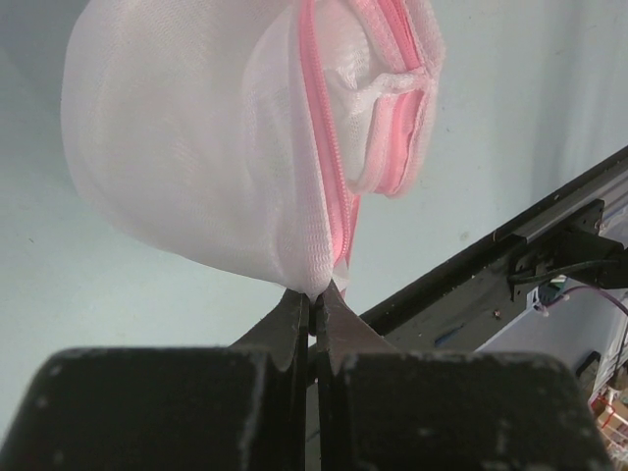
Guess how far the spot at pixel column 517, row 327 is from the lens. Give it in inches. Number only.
21.1
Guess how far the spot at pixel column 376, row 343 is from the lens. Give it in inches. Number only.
3.2
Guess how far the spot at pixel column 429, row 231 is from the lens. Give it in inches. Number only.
14.5
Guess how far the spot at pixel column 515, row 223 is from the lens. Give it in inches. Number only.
17.9
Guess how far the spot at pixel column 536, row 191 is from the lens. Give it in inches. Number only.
17.7
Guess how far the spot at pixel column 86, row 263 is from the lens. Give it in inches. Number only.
8.5
